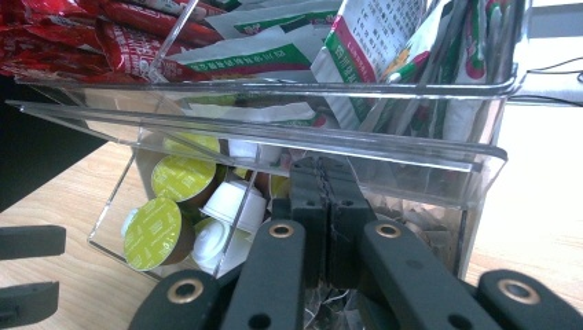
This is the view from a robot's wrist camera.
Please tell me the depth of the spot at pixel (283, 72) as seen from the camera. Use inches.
Close to 5.1 inches.
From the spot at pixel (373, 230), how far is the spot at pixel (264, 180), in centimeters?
Around 16.2 centimeters, point to point.
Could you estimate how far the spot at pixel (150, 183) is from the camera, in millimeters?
It's roughly 271 millimeters from the lens.
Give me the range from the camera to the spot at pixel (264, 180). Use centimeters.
Roughly 22.8 centimeters from the viewpoint.
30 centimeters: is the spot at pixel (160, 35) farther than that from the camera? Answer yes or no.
No
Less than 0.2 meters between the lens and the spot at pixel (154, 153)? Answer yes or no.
No
